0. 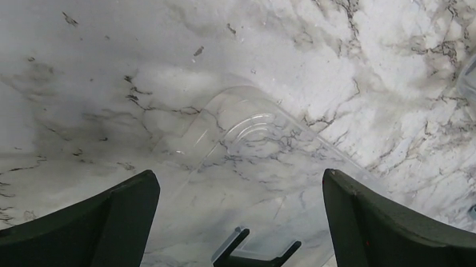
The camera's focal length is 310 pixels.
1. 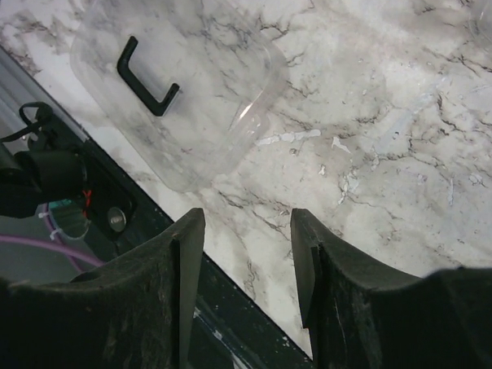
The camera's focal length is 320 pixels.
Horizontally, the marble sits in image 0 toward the left.
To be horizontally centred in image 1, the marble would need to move left.
